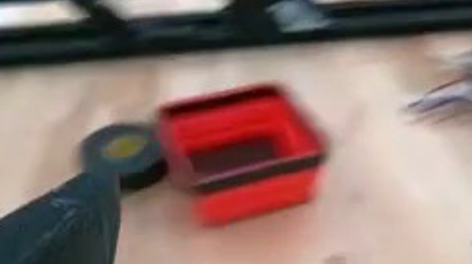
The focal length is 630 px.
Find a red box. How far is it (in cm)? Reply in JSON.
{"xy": [241, 138], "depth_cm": 55.0}
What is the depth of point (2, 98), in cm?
63.7
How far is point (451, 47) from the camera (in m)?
0.710
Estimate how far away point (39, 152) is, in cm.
55.8
